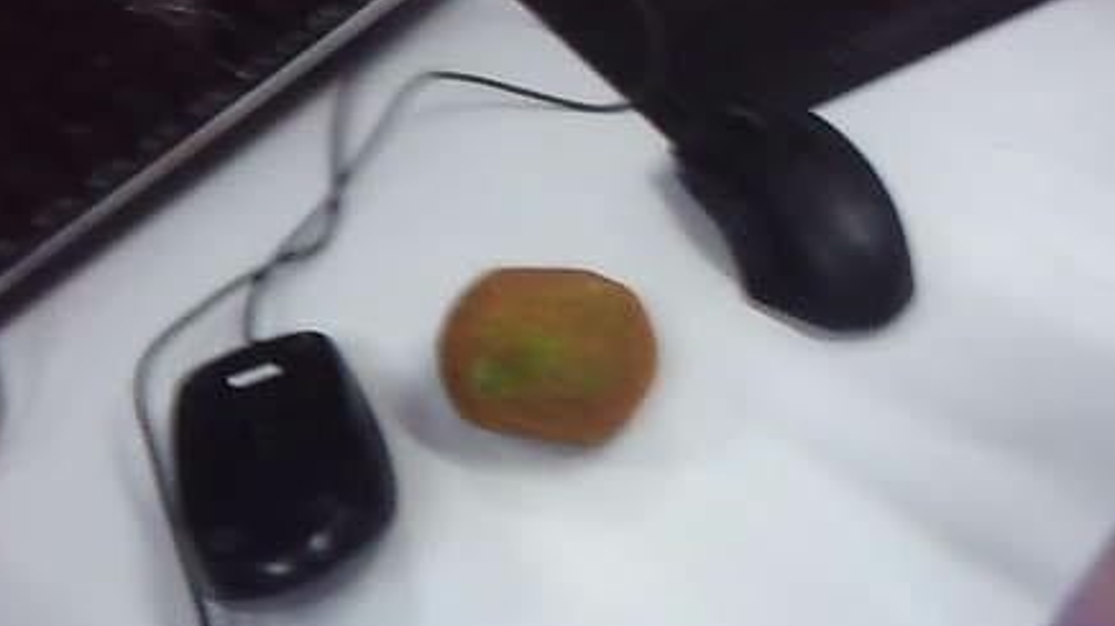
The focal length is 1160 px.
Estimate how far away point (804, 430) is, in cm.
39.2
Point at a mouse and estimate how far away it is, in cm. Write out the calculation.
Position in the image: (285, 484)
Edges: (178, 501), (379, 430)
Size in pixels = √((379 − 178)² + (501 − 430)²) = 213 px
Physical size ≈ 5.7 cm
Distance = focal length × physical size ÷ size in pixels = 1160 × 5.7 ÷ 213 = 31.0 cm
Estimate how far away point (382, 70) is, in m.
0.49
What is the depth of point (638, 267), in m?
0.43
